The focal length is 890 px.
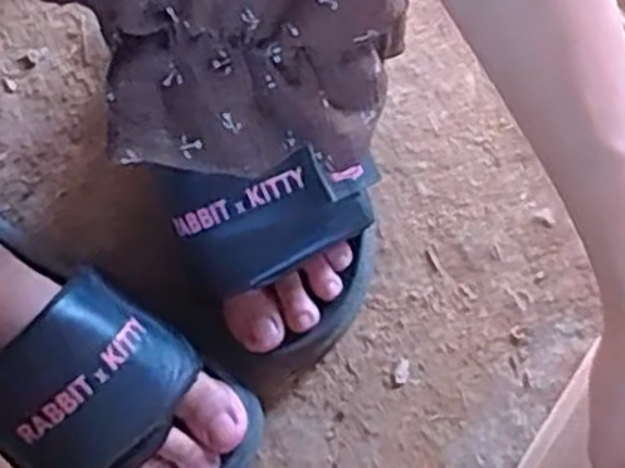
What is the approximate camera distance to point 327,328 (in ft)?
1.669

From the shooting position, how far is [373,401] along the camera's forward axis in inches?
20.43

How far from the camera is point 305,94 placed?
0.814ft

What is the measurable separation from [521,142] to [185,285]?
22.6cm

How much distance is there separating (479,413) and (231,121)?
0.316 m

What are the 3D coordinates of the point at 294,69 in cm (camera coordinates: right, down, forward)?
(-0.4, -4.6, 24.5)

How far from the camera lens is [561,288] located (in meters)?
0.529

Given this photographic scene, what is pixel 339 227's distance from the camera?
46.1 cm

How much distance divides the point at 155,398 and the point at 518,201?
0.242 metres

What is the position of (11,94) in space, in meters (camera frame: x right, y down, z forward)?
(-0.189, -0.091, 0.584)

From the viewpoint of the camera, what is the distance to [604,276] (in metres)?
0.341

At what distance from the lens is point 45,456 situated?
0.443 metres

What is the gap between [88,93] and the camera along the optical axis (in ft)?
1.910

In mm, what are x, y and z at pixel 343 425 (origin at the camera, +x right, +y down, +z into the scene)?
(20, 106, 516)

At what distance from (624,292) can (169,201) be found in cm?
24.3

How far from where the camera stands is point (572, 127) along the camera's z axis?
0.324 metres
